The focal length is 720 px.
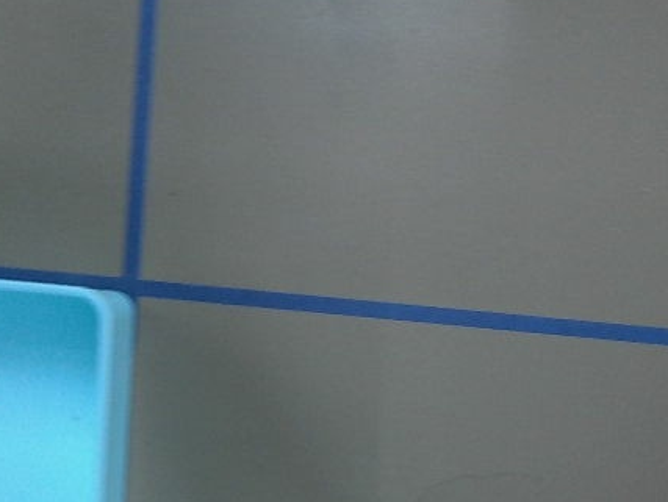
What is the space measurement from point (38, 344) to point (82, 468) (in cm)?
7.7

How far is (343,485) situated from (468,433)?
0.262 ft

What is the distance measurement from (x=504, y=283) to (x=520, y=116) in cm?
9.8

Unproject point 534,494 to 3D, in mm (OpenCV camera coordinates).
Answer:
(118, 144, 436)

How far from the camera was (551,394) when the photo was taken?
0.434 metres

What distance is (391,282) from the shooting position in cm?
42.6

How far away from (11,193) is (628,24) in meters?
0.370

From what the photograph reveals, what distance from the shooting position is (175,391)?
1.377ft

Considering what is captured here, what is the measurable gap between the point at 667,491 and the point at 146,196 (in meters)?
0.353

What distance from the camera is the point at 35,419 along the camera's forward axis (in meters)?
0.409

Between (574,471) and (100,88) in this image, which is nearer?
(100,88)

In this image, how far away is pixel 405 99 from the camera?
1.385ft

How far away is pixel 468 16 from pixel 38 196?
0.270 metres

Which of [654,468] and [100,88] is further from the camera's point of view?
[654,468]

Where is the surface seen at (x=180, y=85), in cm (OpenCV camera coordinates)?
(-8.9, -9.6, 41.4)

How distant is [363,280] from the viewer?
0.424 meters

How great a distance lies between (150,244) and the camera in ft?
1.363

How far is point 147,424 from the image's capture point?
419mm

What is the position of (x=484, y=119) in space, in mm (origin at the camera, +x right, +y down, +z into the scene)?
(86, -76, 426)

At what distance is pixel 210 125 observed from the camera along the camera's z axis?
416mm
